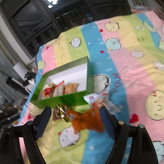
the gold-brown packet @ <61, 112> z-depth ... 21.5 cm
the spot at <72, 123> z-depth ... 16.9 cm
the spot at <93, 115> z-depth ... 16.8 cm
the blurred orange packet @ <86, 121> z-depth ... 15.5 cm
